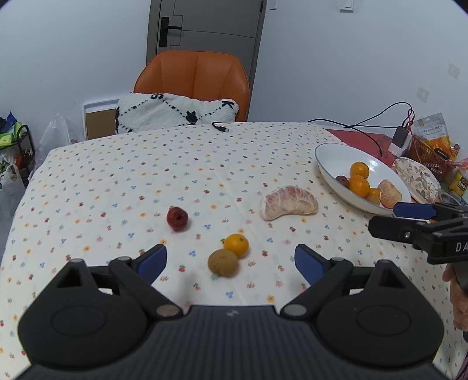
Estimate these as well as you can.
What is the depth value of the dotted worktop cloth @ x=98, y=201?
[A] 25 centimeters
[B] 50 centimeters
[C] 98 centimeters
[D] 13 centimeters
A
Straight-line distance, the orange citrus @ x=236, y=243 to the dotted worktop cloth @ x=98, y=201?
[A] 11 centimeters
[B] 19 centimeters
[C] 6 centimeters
B
